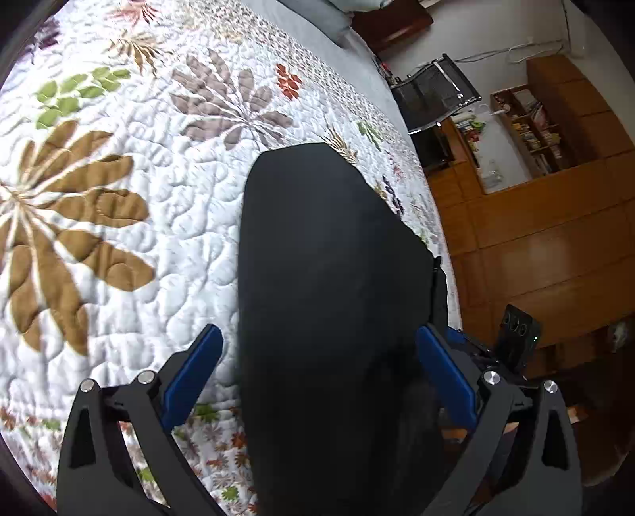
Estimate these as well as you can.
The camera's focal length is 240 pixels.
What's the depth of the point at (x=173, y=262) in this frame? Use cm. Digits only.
15.5
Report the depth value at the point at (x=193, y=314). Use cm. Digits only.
15.6
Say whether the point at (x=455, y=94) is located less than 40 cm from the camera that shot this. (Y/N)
N
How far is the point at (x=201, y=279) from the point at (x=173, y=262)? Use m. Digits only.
0.025
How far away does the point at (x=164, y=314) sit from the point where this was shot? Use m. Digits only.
0.138
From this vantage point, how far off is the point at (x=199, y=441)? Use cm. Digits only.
12.4
